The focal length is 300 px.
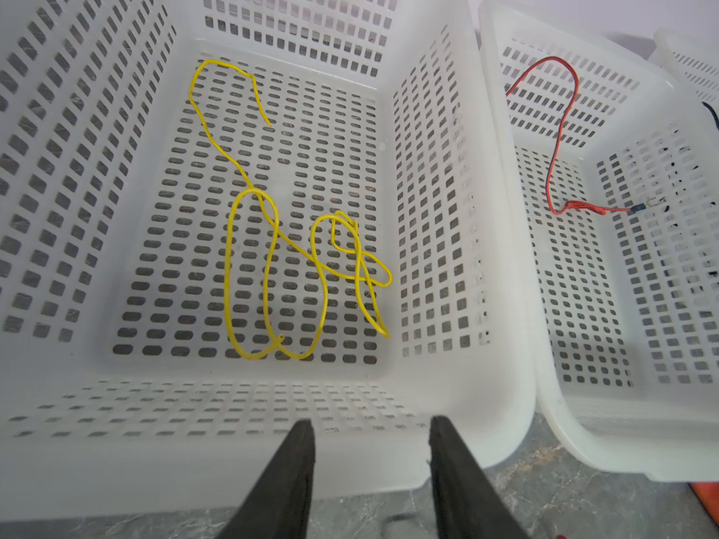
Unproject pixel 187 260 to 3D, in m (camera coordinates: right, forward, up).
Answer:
(-0.120, 0.214, 0.006)

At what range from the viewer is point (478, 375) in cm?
15.8

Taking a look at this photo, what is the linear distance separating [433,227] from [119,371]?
0.216m

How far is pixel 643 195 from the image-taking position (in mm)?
324

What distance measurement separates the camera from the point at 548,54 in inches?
11.64

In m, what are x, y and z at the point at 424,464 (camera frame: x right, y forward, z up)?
(0.026, 0.120, -0.072)

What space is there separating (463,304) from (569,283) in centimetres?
19.9

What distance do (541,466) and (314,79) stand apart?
385 millimetres

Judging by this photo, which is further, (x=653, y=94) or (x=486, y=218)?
(x=653, y=94)

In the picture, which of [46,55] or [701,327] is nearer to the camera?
[46,55]

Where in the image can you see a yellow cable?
(229, 271)

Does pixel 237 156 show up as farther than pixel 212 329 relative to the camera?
Yes

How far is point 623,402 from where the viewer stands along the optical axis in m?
0.268

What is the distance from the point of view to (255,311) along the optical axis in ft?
0.709

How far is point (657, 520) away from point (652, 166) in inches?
12.66

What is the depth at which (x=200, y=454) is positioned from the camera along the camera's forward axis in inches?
4.02

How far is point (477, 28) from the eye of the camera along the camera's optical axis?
293mm

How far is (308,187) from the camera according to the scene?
0.853ft
